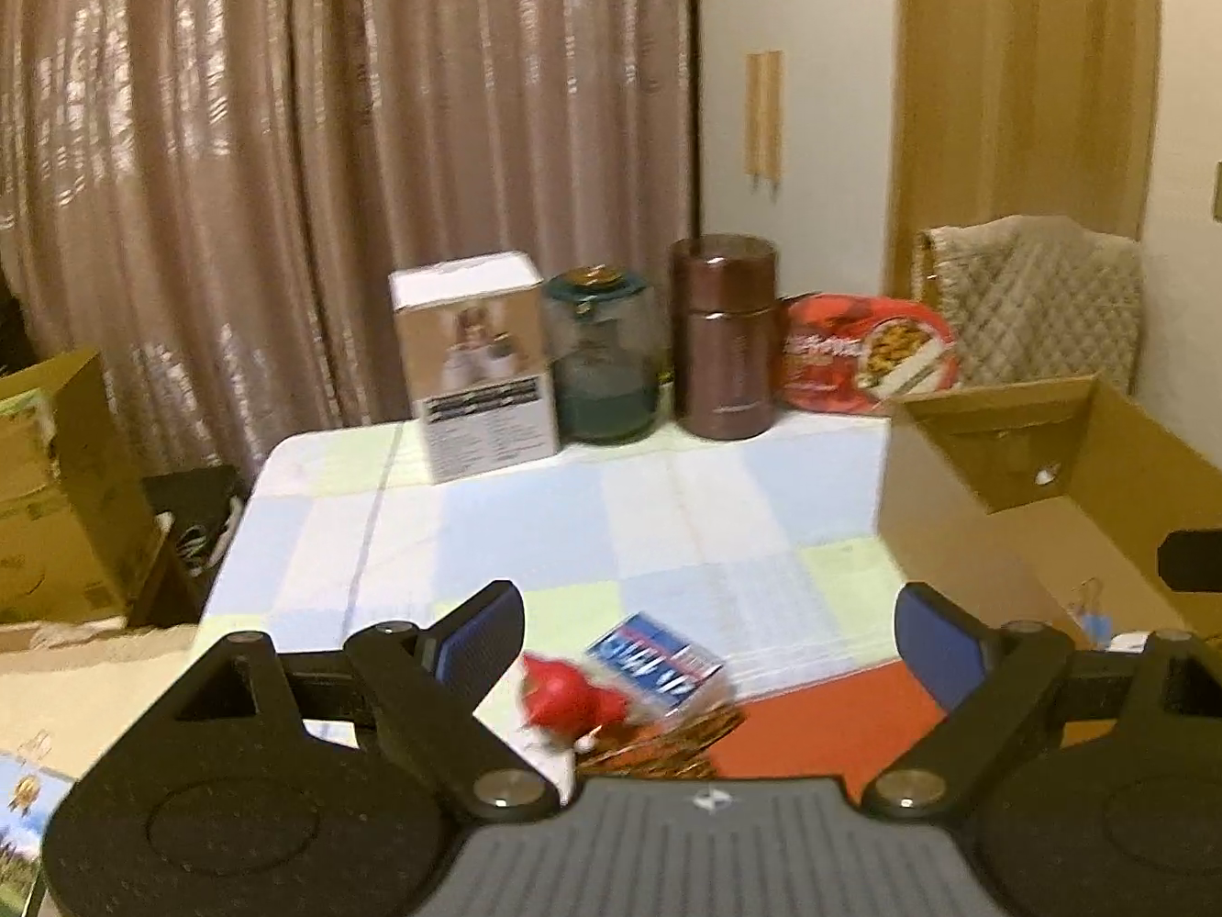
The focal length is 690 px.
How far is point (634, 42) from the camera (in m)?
1.371
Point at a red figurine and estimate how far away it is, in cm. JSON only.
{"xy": [563, 701], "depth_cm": 35.6}
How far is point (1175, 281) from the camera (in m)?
0.888
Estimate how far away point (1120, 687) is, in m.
0.082
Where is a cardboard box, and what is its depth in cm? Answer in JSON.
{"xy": [472, 337], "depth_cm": 58.5}
